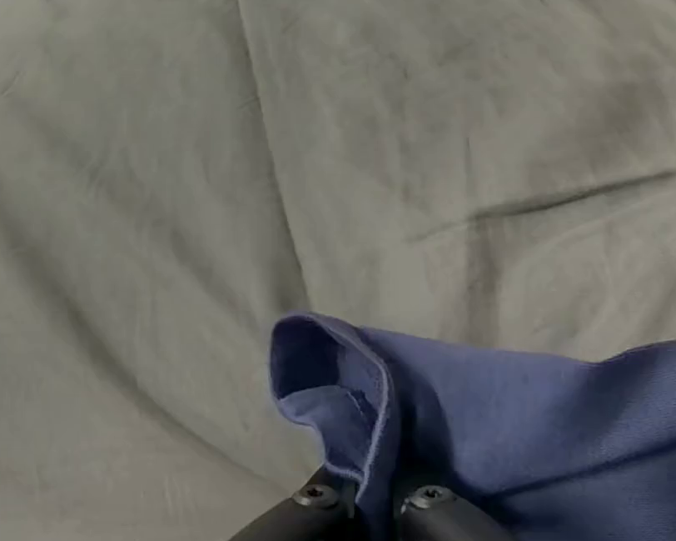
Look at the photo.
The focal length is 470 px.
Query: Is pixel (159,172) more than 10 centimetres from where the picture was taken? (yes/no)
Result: Yes
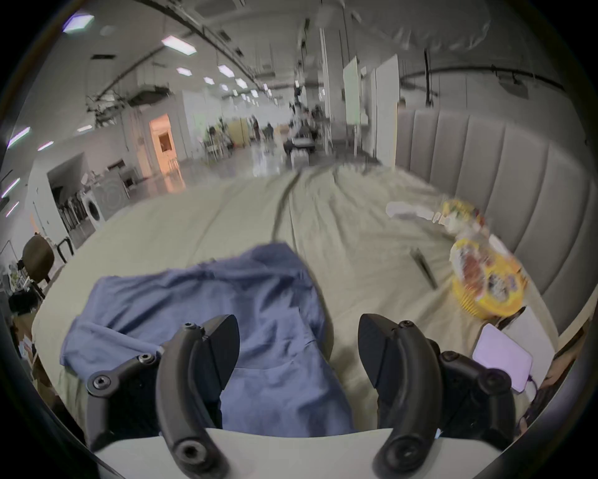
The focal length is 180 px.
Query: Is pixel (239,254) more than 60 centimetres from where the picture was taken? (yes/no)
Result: No
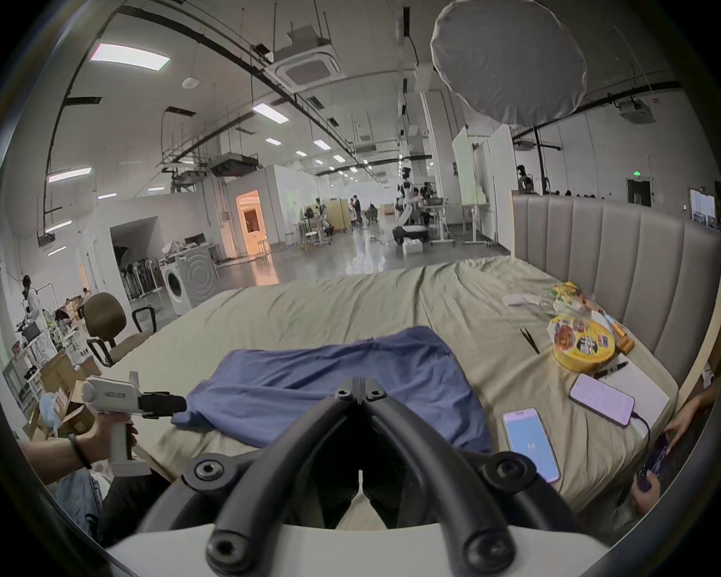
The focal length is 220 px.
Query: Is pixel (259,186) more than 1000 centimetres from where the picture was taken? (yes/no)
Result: No
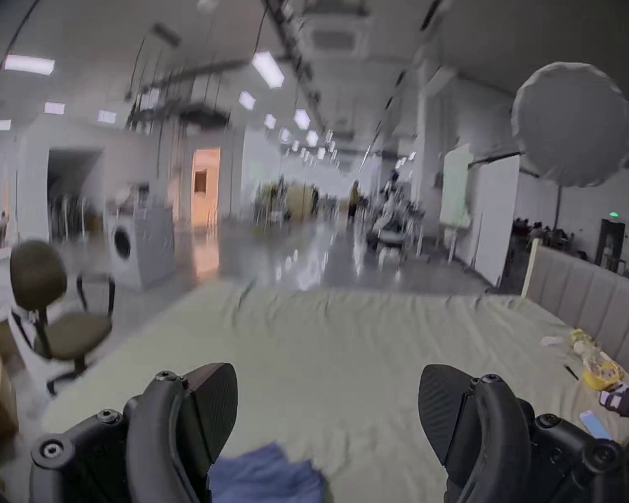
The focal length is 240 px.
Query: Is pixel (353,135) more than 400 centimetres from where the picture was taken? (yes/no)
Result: Yes
